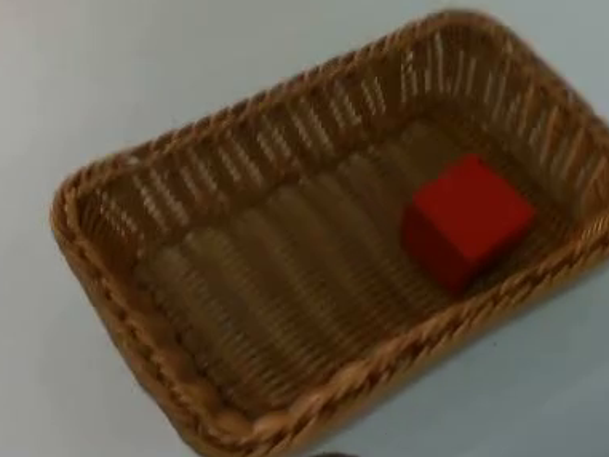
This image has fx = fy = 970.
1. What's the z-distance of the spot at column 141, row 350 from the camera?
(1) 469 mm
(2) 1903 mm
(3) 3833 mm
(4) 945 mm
1
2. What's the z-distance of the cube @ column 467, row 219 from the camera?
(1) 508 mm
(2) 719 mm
1
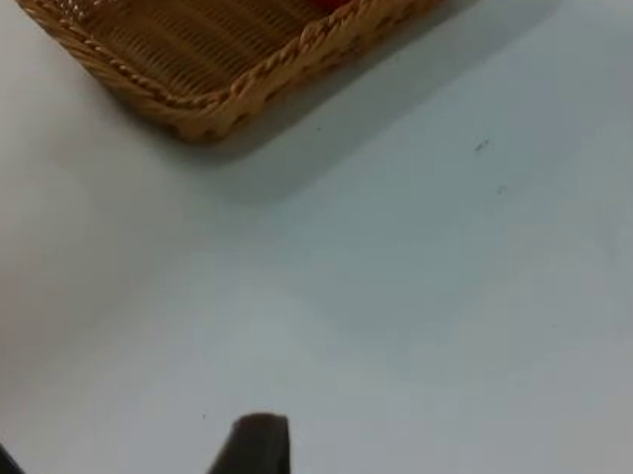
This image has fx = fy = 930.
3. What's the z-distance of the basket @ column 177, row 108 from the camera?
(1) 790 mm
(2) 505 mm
2
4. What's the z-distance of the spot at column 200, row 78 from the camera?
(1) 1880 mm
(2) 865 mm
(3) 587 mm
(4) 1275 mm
3
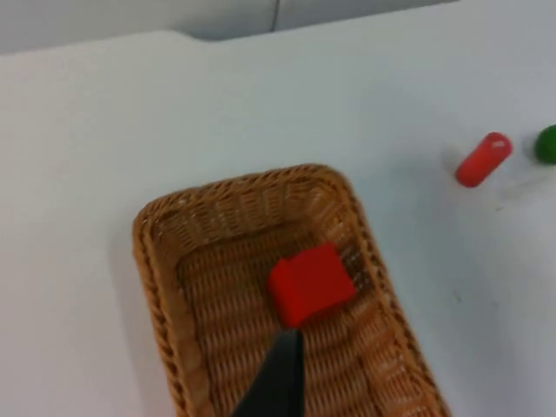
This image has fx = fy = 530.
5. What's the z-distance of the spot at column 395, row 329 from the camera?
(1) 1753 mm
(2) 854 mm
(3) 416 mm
3
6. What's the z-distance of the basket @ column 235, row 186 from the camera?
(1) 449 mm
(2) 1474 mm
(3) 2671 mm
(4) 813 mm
1
